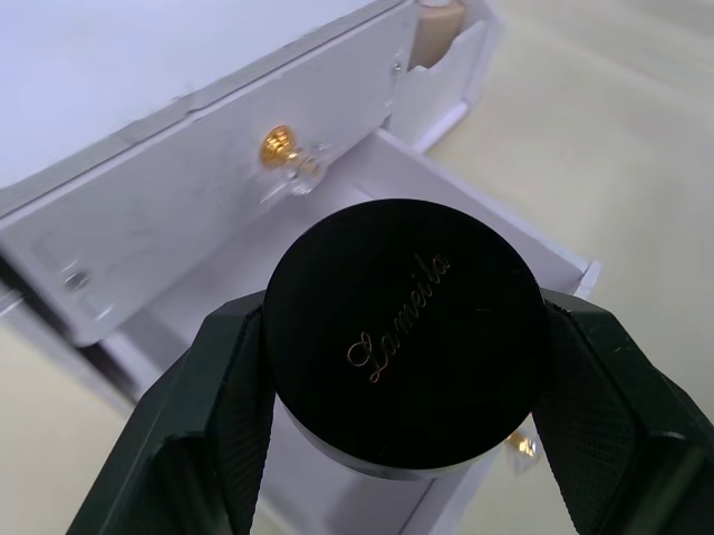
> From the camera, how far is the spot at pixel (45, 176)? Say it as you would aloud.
nine centimetres
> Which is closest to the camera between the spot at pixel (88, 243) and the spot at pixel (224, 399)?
the spot at pixel (224, 399)
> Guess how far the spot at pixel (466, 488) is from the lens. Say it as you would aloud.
thirteen centimetres
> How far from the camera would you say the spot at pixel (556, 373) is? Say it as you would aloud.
eight centimetres
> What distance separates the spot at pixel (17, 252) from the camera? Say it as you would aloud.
nine centimetres
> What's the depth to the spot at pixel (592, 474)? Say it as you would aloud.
seven centimetres
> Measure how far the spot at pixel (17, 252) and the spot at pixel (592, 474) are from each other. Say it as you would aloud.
eleven centimetres
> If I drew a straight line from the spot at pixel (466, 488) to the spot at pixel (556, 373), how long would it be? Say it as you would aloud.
seven centimetres
